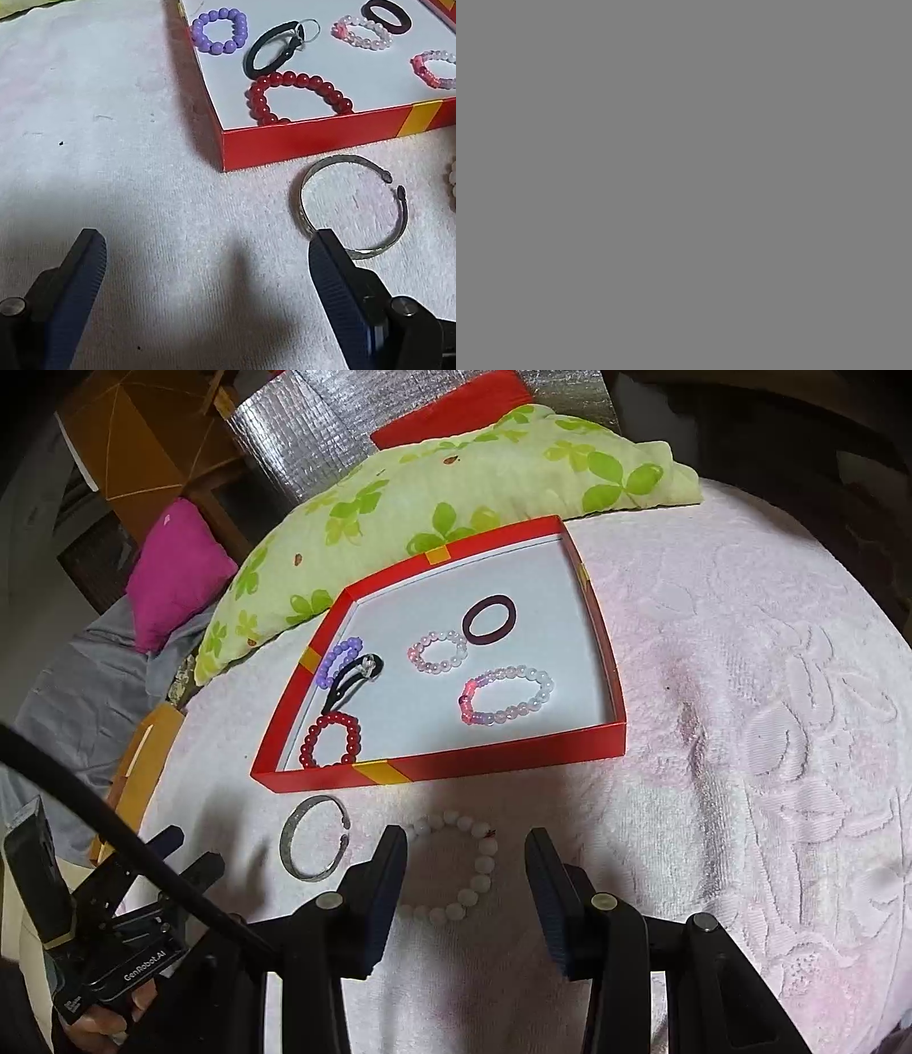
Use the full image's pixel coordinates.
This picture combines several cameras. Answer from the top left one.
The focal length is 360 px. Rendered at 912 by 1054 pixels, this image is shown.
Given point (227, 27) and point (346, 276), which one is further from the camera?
point (227, 27)

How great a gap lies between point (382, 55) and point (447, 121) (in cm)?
8.2

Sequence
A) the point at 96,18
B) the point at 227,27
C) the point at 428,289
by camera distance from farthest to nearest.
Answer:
the point at 96,18, the point at 227,27, the point at 428,289

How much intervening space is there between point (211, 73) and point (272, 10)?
106 millimetres

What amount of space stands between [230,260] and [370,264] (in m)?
0.071

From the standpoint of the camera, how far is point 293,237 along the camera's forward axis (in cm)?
18.3

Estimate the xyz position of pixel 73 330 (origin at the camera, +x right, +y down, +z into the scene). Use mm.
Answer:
(-39, 39, 84)

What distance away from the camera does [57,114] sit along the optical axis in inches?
9.66

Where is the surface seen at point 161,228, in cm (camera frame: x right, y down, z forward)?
(-3.5, 2.4, 19.1)

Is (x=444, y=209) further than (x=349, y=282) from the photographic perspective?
Yes

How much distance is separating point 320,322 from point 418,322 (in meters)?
0.090

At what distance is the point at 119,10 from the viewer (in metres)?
0.333

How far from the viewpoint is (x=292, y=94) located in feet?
0.768

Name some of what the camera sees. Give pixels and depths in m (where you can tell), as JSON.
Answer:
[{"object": "red tray", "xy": [323, 139], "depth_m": 0.198}, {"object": "red bead bracelet", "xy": [297, 97]}, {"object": "silver open bangle", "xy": [349, 205]}]

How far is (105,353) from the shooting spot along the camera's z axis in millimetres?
153

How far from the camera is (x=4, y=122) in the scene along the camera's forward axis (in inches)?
9.57

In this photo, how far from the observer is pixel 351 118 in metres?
0.188

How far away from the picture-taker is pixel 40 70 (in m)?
0.279
